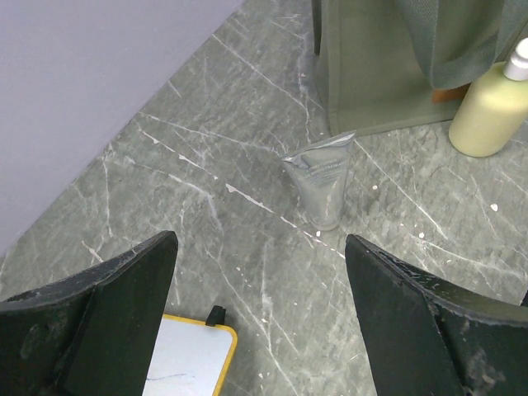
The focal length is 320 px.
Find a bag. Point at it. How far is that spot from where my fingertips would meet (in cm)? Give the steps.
Where the fingertips would meet: at (266, 241), depth ≈ 14.9 cm
Bag: at (374, 87), depth ≈ 44.5 cm
Ahead = object depth - fingertip depth = 44.5 - 14.9 = 29.6 cm
Right of the fingertips ≈ 15.3 cm
Down from the fingertips ≈ -17.6 cm
Distance = √(ahead² + right² + down²) = √(29.6² + 15.3² + (-17.6)²) = 37.7 cm
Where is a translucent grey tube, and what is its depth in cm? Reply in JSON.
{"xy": [318, 168], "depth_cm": 33.3}
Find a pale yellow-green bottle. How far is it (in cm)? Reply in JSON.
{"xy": [493, 107], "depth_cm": 38.6}
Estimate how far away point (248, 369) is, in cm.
42.0
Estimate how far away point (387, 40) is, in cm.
37.2
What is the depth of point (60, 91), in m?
0.530
